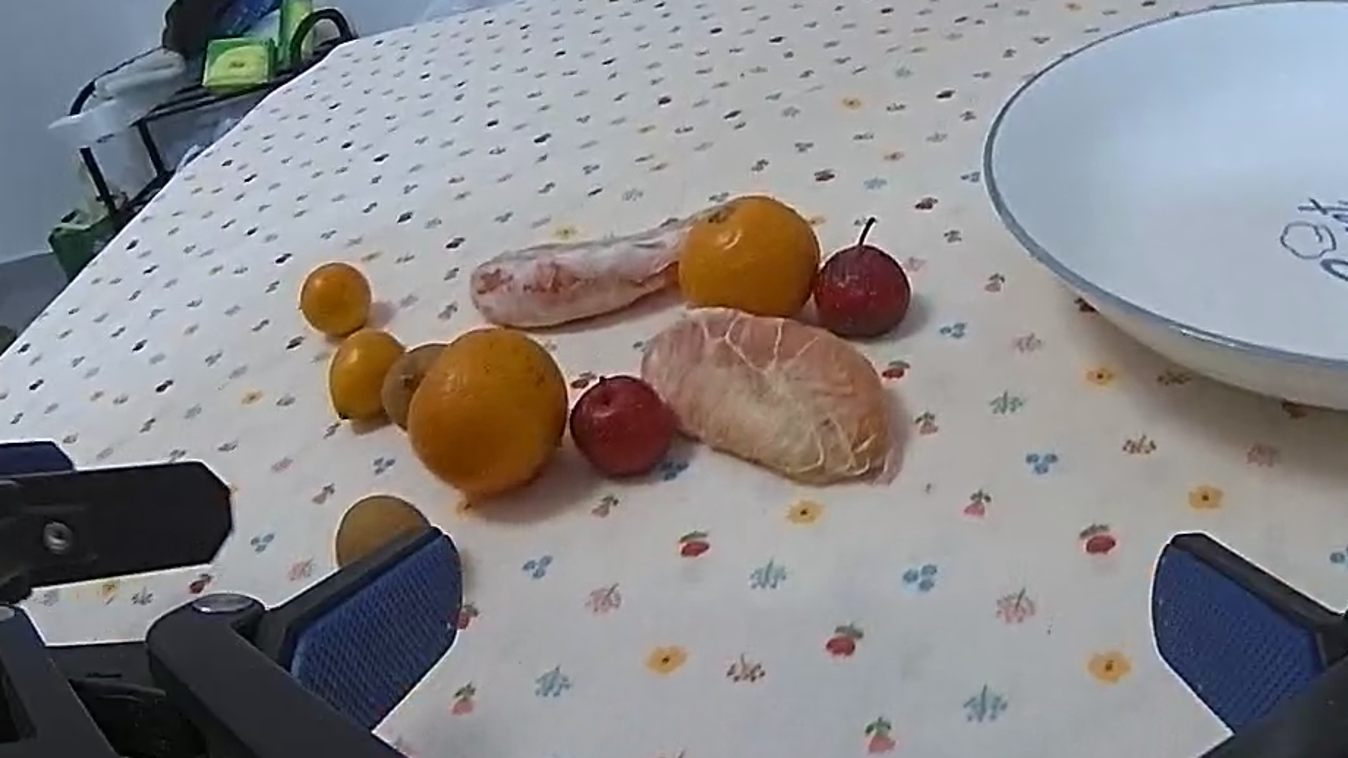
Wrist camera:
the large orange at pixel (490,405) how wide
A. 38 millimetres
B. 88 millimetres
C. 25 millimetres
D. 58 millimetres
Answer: A
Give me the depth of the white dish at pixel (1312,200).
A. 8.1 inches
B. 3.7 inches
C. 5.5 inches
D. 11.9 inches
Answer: D
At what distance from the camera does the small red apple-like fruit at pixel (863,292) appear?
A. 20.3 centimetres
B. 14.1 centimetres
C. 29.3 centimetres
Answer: C
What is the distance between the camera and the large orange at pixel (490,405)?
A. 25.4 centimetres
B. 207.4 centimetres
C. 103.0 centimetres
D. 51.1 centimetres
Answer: A
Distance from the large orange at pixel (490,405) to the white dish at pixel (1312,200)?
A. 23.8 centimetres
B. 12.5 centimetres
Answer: A
